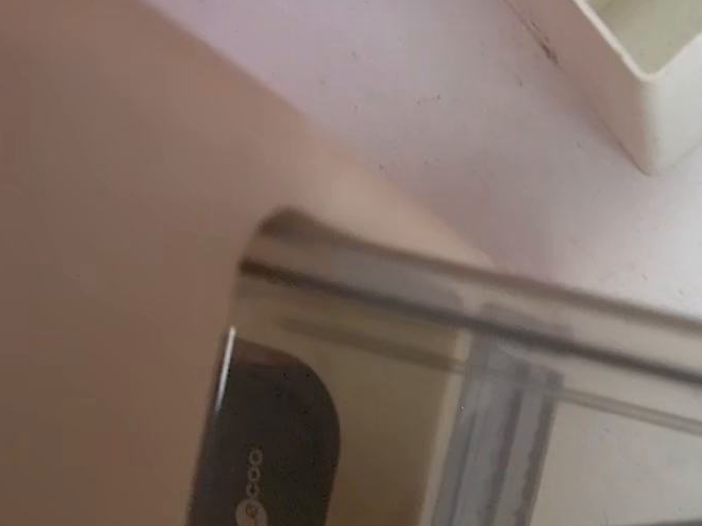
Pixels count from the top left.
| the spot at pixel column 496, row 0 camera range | 30.0 cm |
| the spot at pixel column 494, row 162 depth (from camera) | 29.0 cm |
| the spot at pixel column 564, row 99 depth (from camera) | 28.2 cm |
